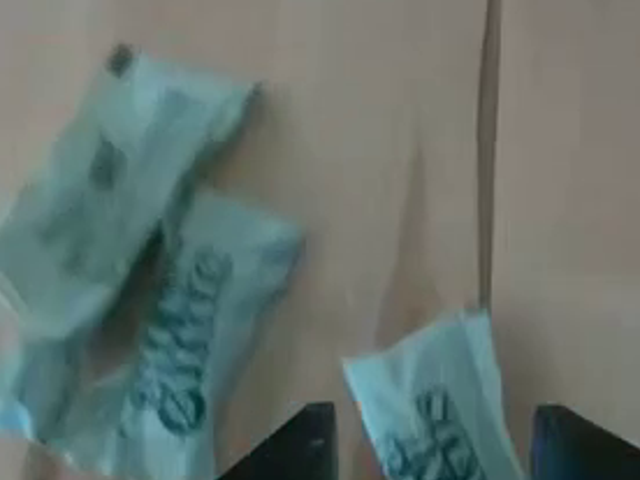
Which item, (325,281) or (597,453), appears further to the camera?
(325,281)

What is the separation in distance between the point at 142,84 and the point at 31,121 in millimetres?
27

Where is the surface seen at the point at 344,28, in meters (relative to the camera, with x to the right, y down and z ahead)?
(0.005, -0.041, 0.152)

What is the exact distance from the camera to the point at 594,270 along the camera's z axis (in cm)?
12.9

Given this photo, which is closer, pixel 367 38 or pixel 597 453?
pixel 597 453

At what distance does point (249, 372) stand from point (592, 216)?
0.224 ft

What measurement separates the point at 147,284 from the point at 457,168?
0.200 feet

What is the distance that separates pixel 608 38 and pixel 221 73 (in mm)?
75

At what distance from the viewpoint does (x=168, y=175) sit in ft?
0.47

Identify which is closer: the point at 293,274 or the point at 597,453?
the point at 597,453

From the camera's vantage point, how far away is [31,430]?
0.429 ft

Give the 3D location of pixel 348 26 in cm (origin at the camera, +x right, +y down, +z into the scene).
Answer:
(0.6, -4.2, 15.2)

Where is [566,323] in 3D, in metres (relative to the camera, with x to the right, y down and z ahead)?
(0.043, 0.015, 0.128)

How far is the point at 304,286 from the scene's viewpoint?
0.463ft

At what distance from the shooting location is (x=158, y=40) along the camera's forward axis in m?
0.16

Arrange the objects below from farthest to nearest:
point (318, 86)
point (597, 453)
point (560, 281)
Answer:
1. point (318, 86)
2. point (560, 281)
3. point (597, 453)

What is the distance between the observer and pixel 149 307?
13.7cm

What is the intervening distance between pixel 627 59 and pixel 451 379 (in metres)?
0.07

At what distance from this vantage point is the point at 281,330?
5.51 inches

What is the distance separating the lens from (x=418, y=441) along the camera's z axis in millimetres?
120

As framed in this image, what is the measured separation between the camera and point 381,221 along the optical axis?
0.14m

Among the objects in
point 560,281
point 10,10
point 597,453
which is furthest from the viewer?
point 10,10

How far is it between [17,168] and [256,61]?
0.180 feet
